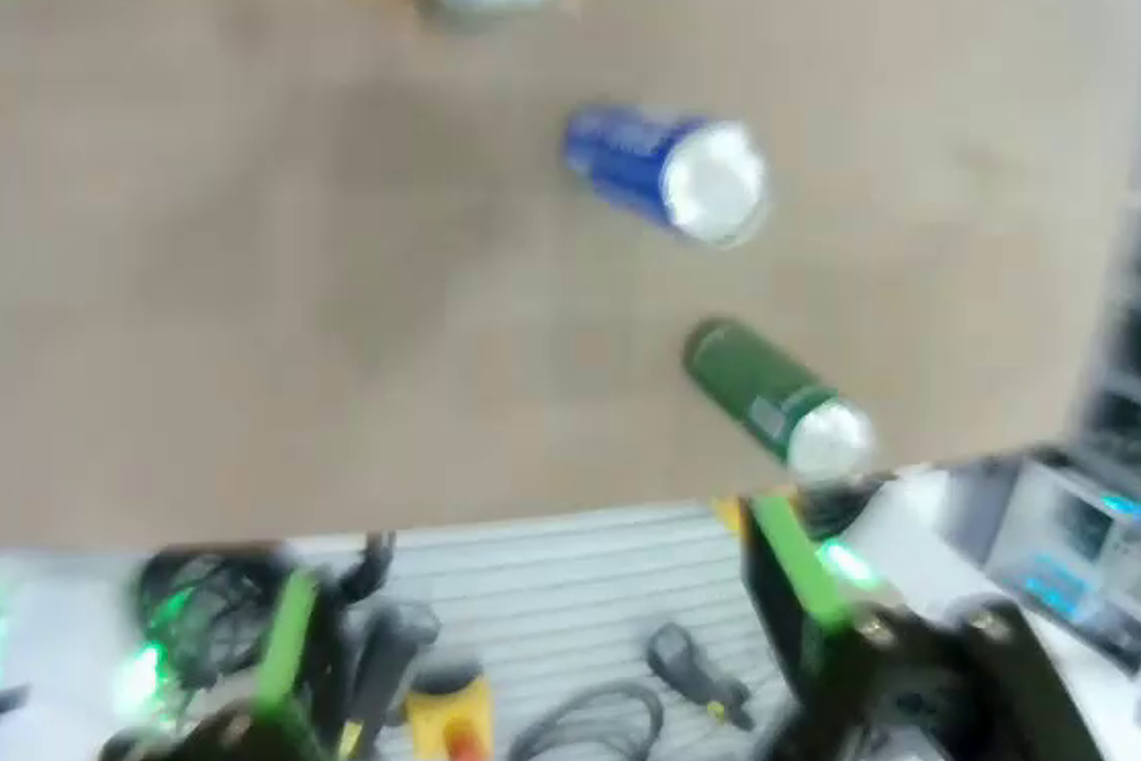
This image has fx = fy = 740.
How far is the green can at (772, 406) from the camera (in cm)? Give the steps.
Physical span ≈ 4.9 cm
Edge pixels: (750, 435), (805, 366)
Span in pixels = sqrt((805 - 750)^2 + (435 - 366)^2) = 88 px
Distance = focal length * physical span / span in pixels = 740 * 4.9 / 88 = 41.2 cm
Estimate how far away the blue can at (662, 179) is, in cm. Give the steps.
Physical span ≈ 4.5 cm
Edge pixels: (656, 223), (671, 119)
Span in pixels = sqrt((671 - 656)^2 + (223 - 119)^2) = 105 px
Distance = focal length * physical span / span in pixels = 740 * 4.5 / 105 = 31.7 cm
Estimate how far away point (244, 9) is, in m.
0.335
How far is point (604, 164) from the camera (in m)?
0.348
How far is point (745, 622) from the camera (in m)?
0.779
